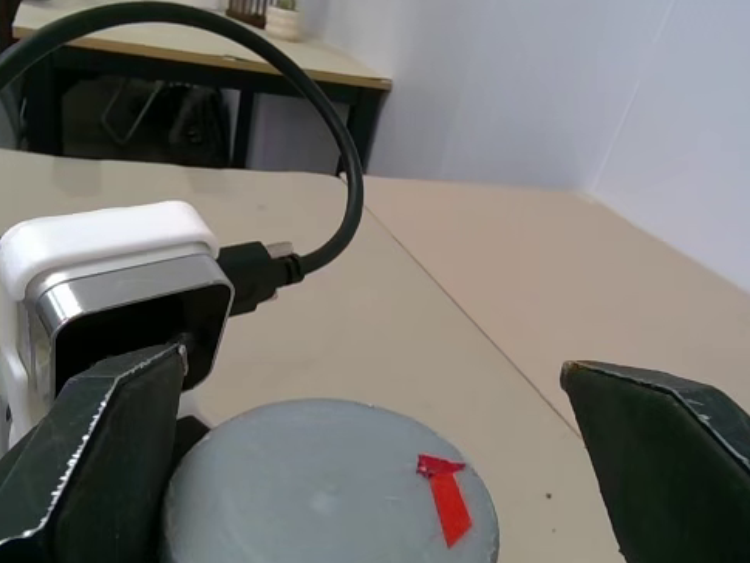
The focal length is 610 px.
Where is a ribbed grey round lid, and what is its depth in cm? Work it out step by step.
Position in the image: (302, 515)
Opposite edges: (169, 489), (495, 556)
Span in the image = √((495 - 169)² + (556 - 489)²) = 333 px
True span ≈ 4.4 cm
Distance = focal length · true span / span in the image = 610 · 4.4 / 333 = 8.1 cm
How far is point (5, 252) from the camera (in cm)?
12.3
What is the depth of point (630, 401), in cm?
8.3
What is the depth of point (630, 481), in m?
0.083
